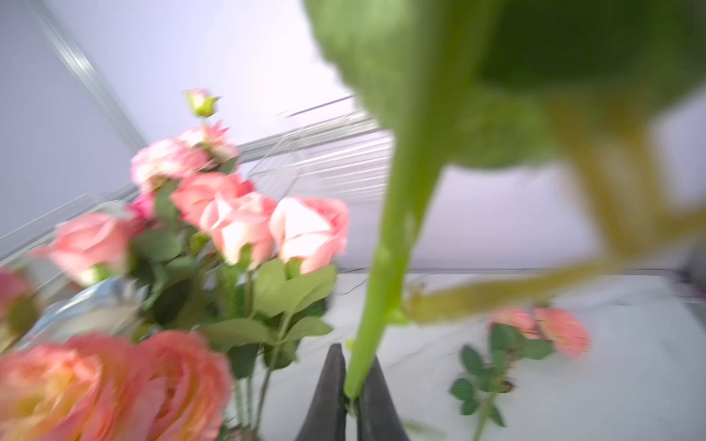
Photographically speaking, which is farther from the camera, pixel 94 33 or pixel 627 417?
pixel 94 33

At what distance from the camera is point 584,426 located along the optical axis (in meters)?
0.34

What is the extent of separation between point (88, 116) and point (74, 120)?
0.108 ft

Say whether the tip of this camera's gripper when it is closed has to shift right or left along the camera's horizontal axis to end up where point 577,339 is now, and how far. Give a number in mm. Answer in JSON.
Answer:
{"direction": "right", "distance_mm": 355}

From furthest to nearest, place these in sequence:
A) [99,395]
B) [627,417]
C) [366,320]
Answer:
[627,417], [99,395], [366,320]

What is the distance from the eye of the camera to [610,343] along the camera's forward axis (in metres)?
0.40

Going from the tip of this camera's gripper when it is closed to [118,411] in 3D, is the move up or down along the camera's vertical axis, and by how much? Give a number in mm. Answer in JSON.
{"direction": "down", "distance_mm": 27}

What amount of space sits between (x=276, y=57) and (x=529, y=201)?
0.56 m

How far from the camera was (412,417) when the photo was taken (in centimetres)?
42.0

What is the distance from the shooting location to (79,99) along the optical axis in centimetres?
65.8

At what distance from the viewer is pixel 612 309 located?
43.8 cm

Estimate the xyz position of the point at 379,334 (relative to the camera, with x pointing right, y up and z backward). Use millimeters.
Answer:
(10, -38, -84)

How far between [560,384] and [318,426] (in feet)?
1.67

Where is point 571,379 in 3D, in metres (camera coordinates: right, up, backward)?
(0.348, -0.237, -0.385)

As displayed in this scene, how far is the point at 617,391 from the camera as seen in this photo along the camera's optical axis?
1.173 feet

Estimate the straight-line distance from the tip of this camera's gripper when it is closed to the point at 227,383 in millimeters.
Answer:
95

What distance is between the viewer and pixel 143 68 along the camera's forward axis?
58.5 centimetres

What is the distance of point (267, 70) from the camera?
48.4cm

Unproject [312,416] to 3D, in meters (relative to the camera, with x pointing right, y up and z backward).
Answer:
(-0.009, -0.047, -0.063)

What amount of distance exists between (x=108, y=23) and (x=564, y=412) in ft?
3.60

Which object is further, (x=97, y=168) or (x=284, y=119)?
(x=97, y=168)

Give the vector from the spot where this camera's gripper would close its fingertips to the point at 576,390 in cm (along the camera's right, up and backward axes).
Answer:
(34.5, -19.4, -27.8)

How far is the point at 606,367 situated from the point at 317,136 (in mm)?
612

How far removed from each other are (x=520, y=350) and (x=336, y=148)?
49.2 centimetres

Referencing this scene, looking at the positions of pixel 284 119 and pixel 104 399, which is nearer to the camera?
pixel 104 399

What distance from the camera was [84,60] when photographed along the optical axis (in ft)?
2.05

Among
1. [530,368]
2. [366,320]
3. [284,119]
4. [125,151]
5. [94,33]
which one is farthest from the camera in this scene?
[125,151]
